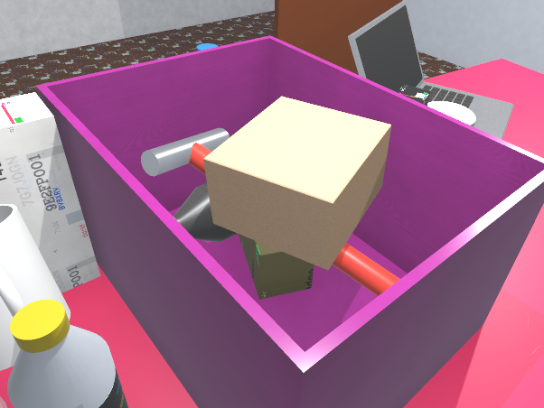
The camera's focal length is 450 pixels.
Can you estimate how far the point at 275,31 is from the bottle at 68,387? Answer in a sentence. Measured in 3D, the distance from the bottle at 68,387 to the point at 275,31 is 2.170 m.
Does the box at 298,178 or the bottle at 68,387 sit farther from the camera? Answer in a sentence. Between the box at 298,178 and the bottle at 68,387, the one lying at greater depth is the box.
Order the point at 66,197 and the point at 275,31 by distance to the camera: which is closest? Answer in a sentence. From the camera's viewpoint, the closer of the point at 66,197 and the point at 275,31 is the point at 66,197.
